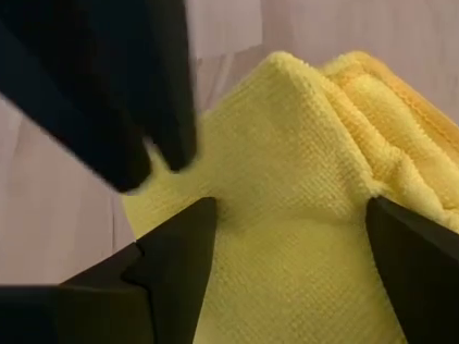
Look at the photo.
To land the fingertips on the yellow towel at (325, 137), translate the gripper 8 mm to the right, 22 mm up and 5 mm forward.
